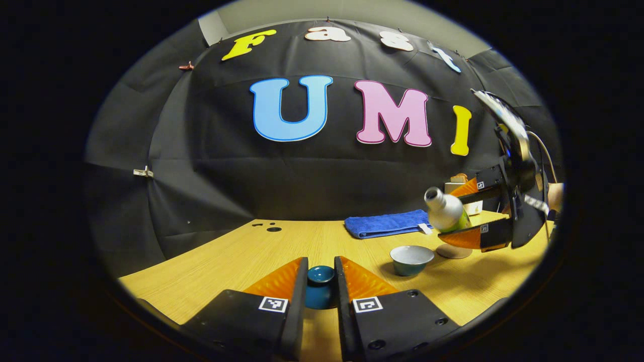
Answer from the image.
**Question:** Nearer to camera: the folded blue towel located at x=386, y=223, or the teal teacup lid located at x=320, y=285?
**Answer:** teal teacup lid

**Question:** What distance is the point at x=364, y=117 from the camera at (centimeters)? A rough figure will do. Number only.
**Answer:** 57

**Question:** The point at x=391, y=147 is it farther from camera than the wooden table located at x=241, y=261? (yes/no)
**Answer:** yes

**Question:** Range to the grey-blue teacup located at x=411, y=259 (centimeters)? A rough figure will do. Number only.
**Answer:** 23

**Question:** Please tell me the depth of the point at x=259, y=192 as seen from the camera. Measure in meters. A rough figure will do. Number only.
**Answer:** 0.60

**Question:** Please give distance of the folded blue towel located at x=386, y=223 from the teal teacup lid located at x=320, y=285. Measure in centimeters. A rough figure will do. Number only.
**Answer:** 46

